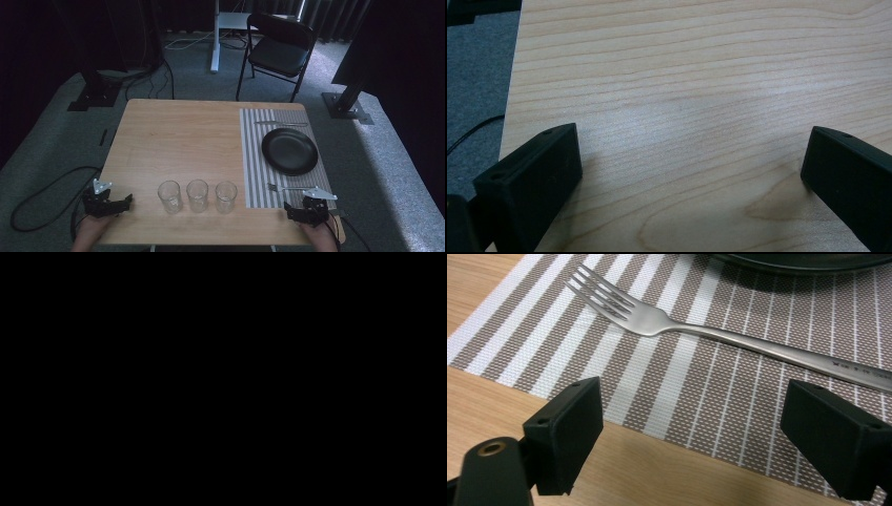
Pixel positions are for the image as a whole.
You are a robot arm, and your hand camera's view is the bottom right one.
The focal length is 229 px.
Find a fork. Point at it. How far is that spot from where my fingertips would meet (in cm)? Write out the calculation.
Where the fingertips would meet: pixel (686, 397), depth ≈ 11.2 cm
Fork: pixel (699, 330), depth ≈ 13.5 cm
Forward = object depth - fingertip depth = 13.5 - 11.2 = 2.3 cm
Right of the fingertips ≈ 0.9 cm
Down from the fingertips ≈ -3.8 cm
Distance = sqrt(forward^2 + right^2 + down^2) = sqrt(2.3^2 + 0.9^2 + (-3.8)^2) = 4.5 cm
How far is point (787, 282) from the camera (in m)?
0.156
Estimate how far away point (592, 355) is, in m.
0.135
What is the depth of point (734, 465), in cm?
10.7
